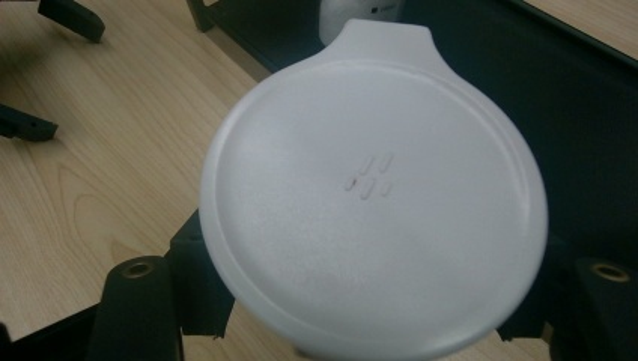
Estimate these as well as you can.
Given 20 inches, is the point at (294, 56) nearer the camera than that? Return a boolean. True
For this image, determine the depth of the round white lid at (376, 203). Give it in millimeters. 68 millimeters
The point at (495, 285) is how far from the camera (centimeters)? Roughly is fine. 6 centimeters
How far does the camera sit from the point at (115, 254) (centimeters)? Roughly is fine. 20 centimeters
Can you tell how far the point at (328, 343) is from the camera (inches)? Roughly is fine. 2 inches
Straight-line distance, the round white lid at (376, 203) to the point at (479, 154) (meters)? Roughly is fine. 0.03 meters
